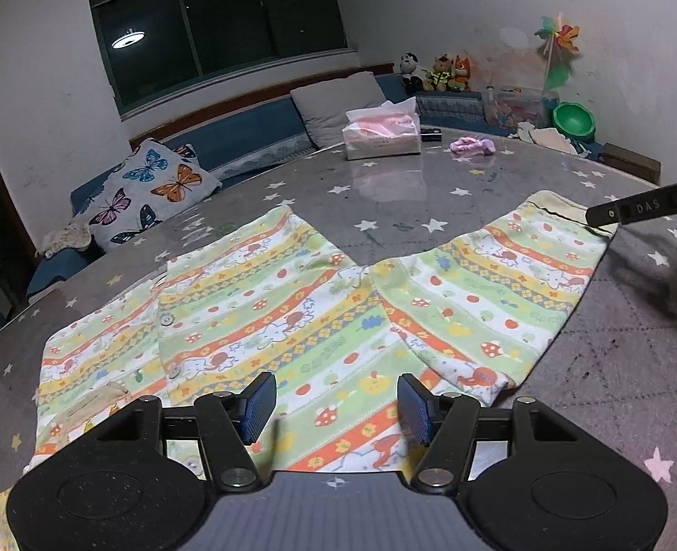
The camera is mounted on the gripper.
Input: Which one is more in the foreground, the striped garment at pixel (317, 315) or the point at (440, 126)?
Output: It's the striped garment at pixel (317, 315).
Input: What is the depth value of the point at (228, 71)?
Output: 223.0 centimetres or so.
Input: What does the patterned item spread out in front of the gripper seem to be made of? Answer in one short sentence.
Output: It seems to be made of soft fabric.
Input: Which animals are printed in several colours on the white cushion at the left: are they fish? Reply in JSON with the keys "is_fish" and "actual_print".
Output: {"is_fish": false, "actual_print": "butterflies"}
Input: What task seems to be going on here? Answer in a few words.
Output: Folding or straightening a garment
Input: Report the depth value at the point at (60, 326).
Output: I'd estimate 32.9 centimetres.
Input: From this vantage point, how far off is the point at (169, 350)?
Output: Roughly 24.7 centimetres from the viewpoint.
